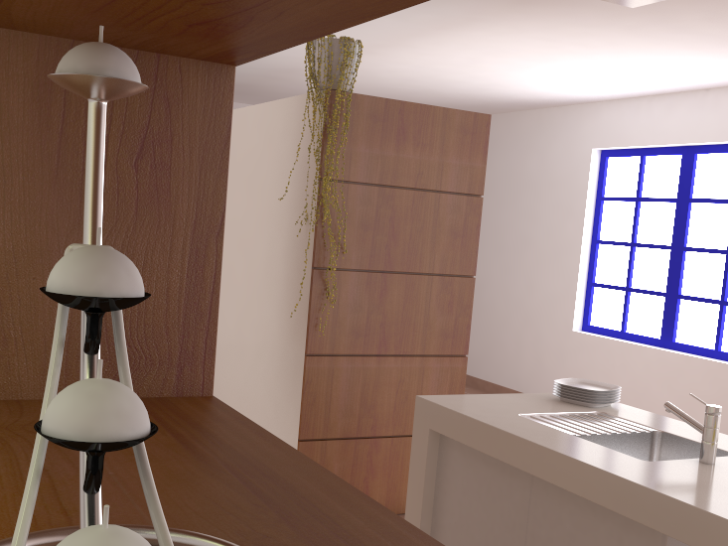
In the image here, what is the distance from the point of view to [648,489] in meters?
2.29

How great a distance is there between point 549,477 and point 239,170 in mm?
2818

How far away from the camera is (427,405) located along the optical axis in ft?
10.5

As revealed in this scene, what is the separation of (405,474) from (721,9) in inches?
102

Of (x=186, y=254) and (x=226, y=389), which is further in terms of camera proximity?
(x=226, y=389)

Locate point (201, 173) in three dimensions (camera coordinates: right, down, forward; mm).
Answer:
(-128, -78, 690)

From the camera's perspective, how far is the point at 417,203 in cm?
422

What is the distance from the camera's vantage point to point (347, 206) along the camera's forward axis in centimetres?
404

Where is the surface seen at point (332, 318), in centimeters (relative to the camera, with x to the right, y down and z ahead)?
(-15, 21, 405)

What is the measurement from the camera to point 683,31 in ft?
14.8

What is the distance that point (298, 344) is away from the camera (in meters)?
4.09

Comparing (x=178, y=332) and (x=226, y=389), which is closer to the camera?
(x=178, y=332)

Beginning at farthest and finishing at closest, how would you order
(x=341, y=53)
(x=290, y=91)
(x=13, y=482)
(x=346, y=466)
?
(x=290, y=91), (x=346, y=466), (x=341, y=53), (x=13, y=482)

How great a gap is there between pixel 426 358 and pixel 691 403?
2.57 meters

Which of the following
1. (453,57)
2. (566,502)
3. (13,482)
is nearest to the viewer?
(13,482)

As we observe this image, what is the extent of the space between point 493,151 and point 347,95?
168 inches

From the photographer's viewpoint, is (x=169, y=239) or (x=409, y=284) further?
(x=409, y=284)

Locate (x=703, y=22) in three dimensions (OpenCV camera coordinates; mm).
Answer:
(1610, -1188, 4295)

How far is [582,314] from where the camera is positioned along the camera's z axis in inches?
278

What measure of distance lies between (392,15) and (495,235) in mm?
3662

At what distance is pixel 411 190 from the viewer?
165 inches

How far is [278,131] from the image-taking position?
4.41 metres

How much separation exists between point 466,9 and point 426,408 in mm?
2145
